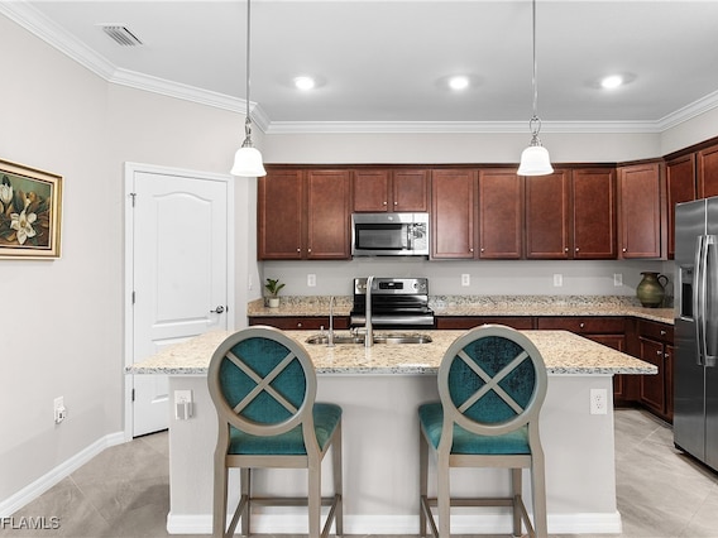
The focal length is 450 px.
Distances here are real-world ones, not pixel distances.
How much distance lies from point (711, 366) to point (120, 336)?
396 centimetres

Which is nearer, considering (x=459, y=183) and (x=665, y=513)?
(x=665, y=513)

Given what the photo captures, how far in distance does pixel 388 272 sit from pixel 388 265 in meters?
0.07

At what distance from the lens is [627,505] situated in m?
2.38

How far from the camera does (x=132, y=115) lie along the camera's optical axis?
347cm

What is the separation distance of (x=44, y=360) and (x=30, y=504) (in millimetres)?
777

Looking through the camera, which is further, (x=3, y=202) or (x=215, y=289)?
(x=215, y=289)

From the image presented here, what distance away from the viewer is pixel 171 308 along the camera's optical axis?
3.62m

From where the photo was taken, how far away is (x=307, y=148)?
4.55 m

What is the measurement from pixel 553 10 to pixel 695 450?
9.26ft

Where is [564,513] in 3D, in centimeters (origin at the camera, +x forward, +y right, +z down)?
(214, 98, 117)

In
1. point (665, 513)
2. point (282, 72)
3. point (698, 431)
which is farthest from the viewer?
point (282, 72)

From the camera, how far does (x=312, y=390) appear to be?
5.53 ft

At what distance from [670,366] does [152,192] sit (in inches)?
166

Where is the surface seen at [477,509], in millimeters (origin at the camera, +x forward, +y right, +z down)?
(2176, 574, 1166)

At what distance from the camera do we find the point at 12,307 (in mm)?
2518

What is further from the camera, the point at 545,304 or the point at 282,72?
the point at 545,304

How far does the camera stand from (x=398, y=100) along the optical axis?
3.84 meters

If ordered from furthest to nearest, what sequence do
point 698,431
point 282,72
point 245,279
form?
point 245,279
point 282,72
point 698,431

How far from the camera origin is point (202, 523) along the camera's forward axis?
221cm

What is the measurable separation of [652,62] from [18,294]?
426cm

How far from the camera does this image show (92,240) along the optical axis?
126 inches

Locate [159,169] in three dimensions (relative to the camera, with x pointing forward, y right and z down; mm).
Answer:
(3566, -1532, -766)
